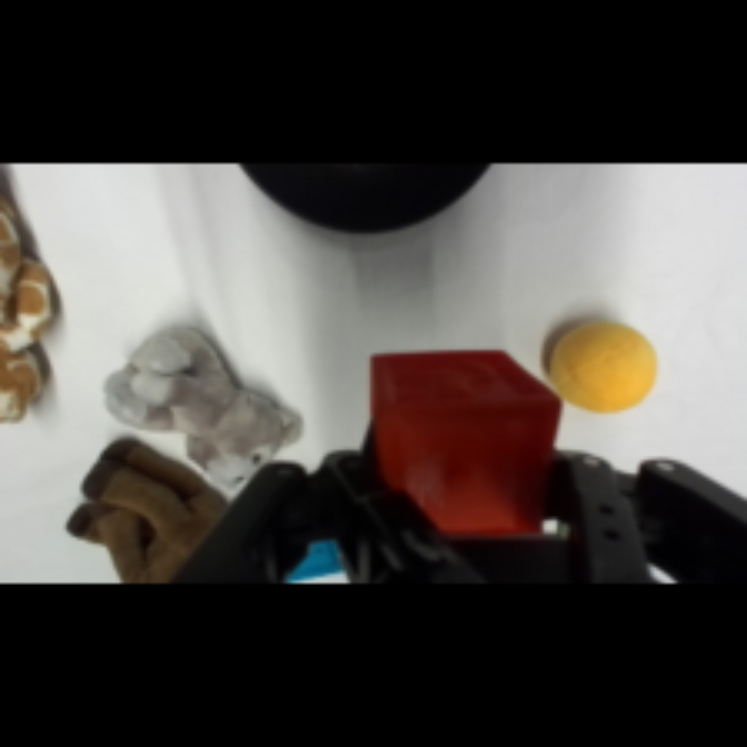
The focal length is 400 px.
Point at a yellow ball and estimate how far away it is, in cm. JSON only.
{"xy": [601, 368], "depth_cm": 28.5}
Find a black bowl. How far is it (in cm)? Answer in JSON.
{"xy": [358, 198], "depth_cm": 27.0}
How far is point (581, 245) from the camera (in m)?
0.309
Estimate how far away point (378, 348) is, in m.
0.332
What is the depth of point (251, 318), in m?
0.322
